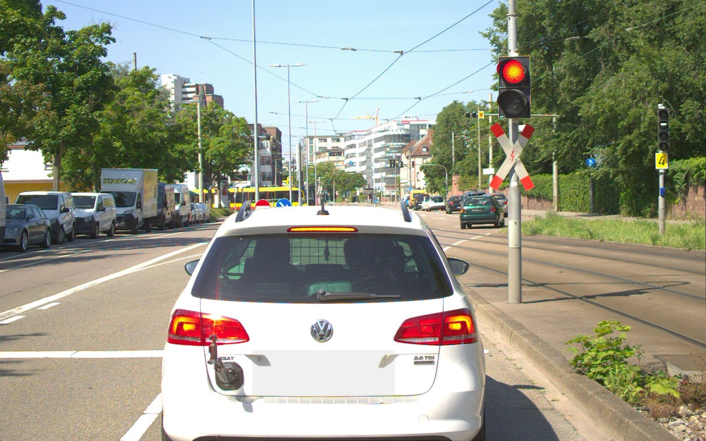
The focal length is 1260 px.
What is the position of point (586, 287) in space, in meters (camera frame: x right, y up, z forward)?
(3.44, -1.03, 18.41)

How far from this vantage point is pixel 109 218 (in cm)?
5207

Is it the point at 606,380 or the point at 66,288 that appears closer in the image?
the point at 606,380

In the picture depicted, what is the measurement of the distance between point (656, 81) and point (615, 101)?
190cm

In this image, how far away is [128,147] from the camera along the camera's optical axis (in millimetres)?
67226

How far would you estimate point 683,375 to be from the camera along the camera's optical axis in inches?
378

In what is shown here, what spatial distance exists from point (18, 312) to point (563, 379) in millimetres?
9099

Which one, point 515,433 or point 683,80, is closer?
point 515,433

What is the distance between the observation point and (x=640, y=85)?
2121 inches

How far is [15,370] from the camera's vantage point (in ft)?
36.4

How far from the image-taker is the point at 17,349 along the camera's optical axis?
1268 centimetres

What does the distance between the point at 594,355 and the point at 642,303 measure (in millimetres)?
6244

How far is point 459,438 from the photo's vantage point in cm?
624

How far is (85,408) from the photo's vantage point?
29.9ft

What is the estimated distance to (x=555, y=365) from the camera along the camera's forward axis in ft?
34.4

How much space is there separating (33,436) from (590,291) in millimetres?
11119

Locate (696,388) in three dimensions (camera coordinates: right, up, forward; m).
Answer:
(2.50, -1.23, 9.09)

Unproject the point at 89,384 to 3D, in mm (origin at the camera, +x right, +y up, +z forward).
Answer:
(-2122, -1362, 10226)

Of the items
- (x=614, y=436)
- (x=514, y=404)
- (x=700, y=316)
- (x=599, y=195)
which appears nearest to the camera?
(x=614, y=436)

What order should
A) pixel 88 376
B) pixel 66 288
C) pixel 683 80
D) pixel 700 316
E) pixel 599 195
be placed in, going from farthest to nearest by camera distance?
pixel 599 195 → pixel 683 80 → pixel 66 288 → pixel 700 316 → pixel 88 376

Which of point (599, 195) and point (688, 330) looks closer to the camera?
point (688, 330)

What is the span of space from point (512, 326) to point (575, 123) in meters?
51.0

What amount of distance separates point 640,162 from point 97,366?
154 feet
